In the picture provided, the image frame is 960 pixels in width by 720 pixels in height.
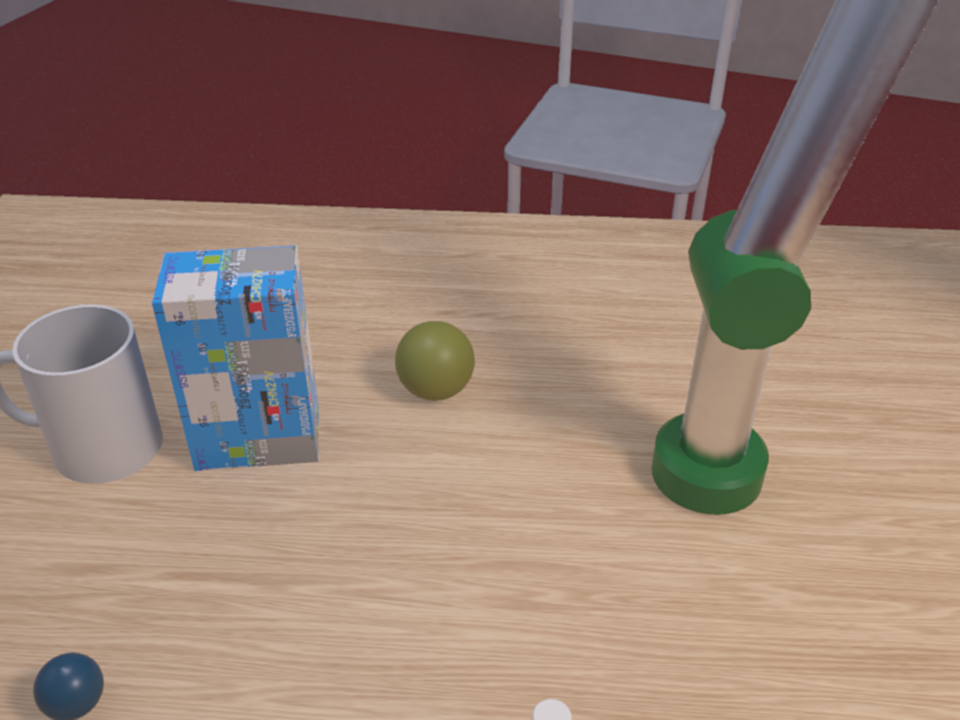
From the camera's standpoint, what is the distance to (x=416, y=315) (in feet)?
3.044

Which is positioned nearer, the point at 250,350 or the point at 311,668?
the point at 311,668

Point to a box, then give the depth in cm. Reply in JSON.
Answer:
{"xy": [239, 355], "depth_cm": 70.2}

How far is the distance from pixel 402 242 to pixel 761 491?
0.460 m

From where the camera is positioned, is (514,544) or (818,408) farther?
(818,408)

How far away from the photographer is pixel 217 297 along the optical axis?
2.199 ft

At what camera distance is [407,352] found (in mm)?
797

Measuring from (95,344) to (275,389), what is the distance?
16.3 cm

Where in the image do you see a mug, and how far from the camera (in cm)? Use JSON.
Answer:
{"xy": [89, 403], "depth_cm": 71.0}

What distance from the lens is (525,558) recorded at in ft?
2.303

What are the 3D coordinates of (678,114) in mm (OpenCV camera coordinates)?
(473, -585, 2350)

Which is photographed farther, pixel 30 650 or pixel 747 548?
pixel 747 548

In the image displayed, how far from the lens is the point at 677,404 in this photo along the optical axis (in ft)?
2.726

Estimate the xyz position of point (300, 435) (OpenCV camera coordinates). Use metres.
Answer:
(-0.138, 0.058, 0.756)

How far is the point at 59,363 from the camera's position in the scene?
0.769 m

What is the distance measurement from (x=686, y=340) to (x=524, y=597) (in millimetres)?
328

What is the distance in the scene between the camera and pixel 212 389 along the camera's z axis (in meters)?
0.718

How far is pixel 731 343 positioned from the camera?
25.08 inches

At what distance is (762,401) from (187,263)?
477 millimetres
